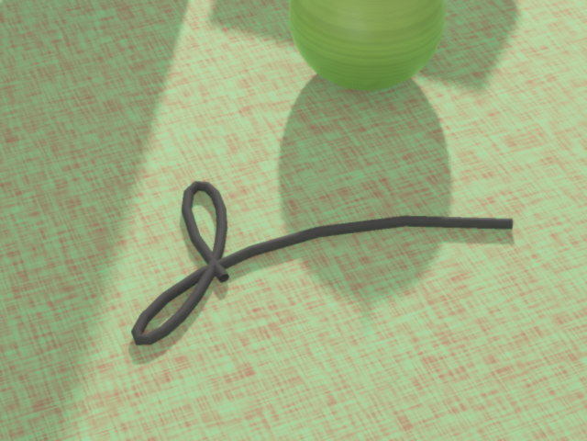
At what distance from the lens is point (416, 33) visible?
60.5 centimetres

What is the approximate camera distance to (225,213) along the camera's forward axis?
573 millimetres

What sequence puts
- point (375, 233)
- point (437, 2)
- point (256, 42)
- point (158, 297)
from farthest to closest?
point (256, 42) → point (437, 2) → point (375, 233) → point (158, 297)

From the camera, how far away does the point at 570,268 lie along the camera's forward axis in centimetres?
55.9

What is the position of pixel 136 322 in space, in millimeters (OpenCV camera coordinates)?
(-61, 39, 527)

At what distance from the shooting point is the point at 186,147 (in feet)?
2.002

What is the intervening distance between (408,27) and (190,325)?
0.169 m

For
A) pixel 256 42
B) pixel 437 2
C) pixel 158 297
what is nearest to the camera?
pixel 158 297

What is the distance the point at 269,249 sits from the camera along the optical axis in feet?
1.836

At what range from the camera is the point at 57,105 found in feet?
2.069

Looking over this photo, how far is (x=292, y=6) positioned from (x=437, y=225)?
0.125 m

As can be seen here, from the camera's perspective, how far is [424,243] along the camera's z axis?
568 mm

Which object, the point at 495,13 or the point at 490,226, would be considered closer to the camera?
the point at 490,226

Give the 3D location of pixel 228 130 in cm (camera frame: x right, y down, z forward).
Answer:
(-2.9, -4.0, 61.9)

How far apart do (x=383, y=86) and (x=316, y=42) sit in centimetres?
3.9

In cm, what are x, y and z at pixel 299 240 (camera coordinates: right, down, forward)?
(0.2, 0.8, 56.4)

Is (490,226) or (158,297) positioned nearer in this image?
(158,297)

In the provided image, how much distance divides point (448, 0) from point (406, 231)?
0.572 feet

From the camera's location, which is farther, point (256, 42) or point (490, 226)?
point (256, 42)

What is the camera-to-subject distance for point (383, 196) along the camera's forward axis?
1.932 feet

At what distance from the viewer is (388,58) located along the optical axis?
60.5 centimetres

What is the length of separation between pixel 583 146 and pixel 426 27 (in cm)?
8.9

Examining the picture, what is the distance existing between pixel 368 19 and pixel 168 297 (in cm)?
15.4
